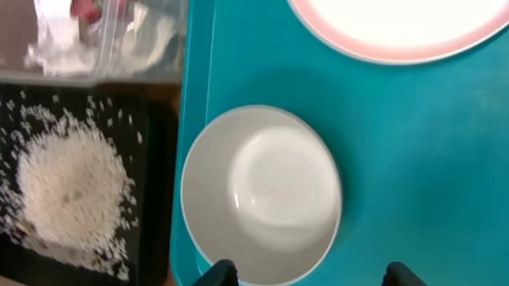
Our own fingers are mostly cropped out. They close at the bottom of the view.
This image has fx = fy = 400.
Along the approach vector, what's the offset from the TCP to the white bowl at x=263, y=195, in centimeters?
19.1
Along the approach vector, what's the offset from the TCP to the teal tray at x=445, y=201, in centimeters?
15.1
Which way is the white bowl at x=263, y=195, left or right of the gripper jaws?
left
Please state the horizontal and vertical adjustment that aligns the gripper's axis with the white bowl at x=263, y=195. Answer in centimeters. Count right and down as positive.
(-3.6, 9.8)
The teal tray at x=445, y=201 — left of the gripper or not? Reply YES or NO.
NO.
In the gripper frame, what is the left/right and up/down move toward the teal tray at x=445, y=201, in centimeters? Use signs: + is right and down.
(9.0, 7.7)
